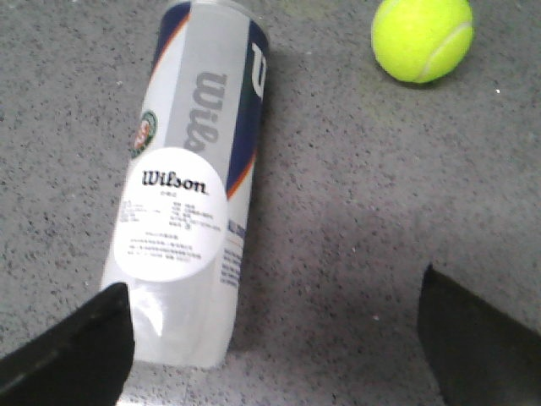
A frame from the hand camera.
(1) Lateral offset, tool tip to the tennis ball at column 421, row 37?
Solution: Probably 9.6 centimeters to the right.
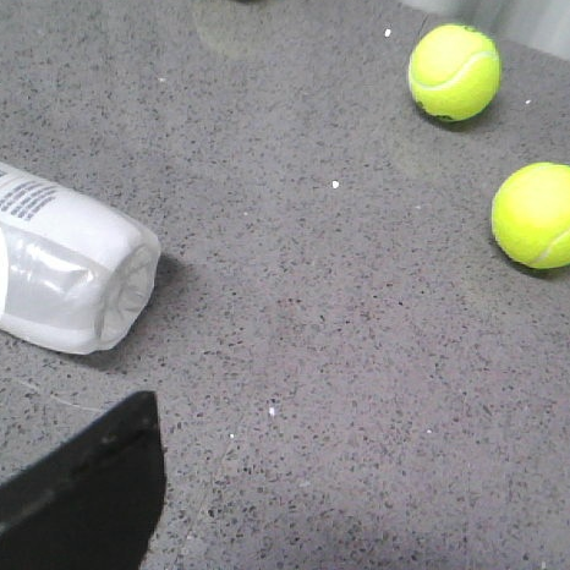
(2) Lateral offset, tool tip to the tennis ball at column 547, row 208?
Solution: Probably 10.7 centimeters to the right.
